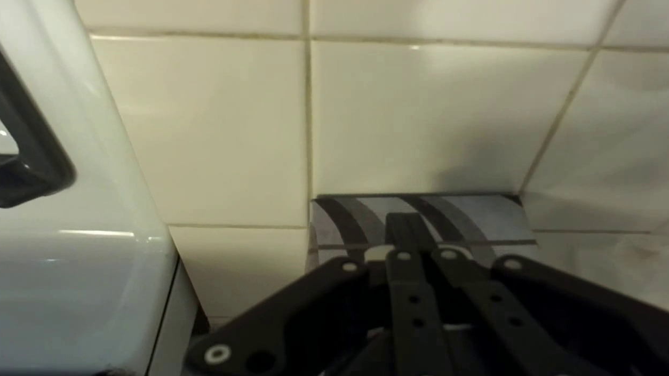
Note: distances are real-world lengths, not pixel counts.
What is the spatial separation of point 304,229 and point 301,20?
0.127 meters

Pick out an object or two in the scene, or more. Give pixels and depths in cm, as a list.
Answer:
- striped box [472, 214]: 20.6 cm

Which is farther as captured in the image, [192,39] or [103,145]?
[103,145]

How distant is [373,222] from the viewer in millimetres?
202

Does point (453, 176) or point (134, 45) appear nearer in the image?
point (134, 45)

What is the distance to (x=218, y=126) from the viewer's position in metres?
0.188

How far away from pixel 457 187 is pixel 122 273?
0.208 metres

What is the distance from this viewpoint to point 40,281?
242mm

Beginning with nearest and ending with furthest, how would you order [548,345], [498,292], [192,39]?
[548,345] < [498,292] < [192,39]

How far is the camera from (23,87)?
17.6cm

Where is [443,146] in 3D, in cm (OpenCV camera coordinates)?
(5.4, -2.1, 19.6)

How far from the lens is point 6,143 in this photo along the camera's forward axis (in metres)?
0.203

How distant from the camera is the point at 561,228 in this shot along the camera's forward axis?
241 mm

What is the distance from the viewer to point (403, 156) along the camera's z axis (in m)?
0.201

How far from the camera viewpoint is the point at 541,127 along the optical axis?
0.612ft

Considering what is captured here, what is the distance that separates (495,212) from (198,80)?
0.526ft

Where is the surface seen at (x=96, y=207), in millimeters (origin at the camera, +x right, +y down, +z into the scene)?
(-142, 11, 235)

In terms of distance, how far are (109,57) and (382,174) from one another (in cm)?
13.6
